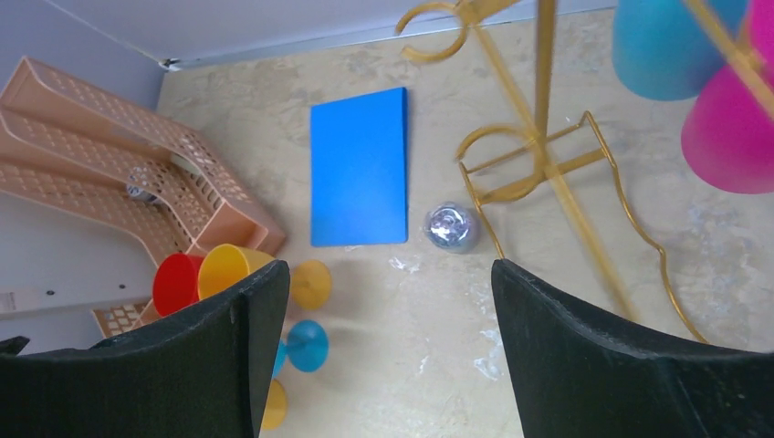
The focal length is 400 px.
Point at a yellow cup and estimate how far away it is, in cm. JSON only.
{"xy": [232, 262], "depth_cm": 49.0}
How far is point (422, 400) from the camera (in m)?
0.502
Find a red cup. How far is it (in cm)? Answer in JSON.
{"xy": [175, 280], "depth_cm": 52.0}
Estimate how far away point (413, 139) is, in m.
0.572
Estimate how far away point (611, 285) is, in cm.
43.7
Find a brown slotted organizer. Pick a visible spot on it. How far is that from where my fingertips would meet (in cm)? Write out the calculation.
Where the fingertips would meet: at (390, 266), depth ≈ 15.0 cm
Brown slotted organizer: at (87, 143), depth ≈ 61.0 cm
Ahead = object depth - fingertip depth = 61.0 - 15.0 = 46.0 cm
Right of the fingertips ≈ -47.7 cm
Down from the fingertips ≈ -14.3 cm
Straight-line distance = √(ahead² + right² + down²) = √(46.0² + (-47.7)² + (-14.3)²) = 67.8 cm
